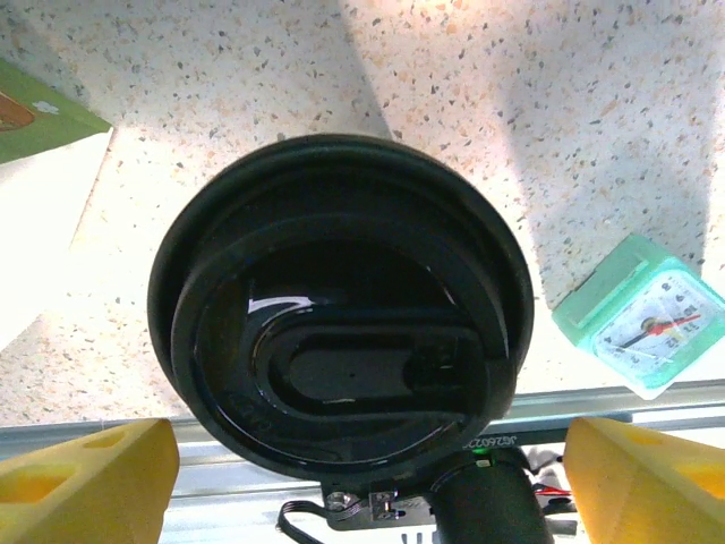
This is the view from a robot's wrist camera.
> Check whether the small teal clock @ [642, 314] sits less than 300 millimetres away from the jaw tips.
Yes
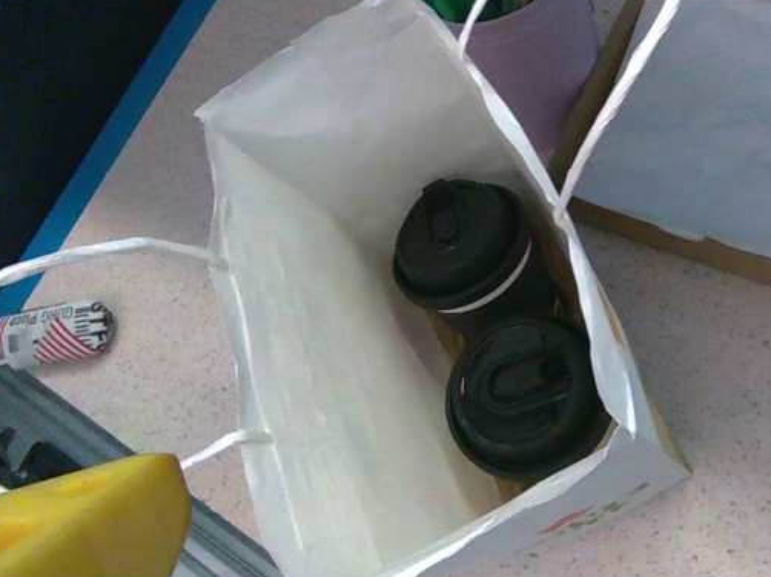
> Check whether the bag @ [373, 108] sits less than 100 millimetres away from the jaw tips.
No
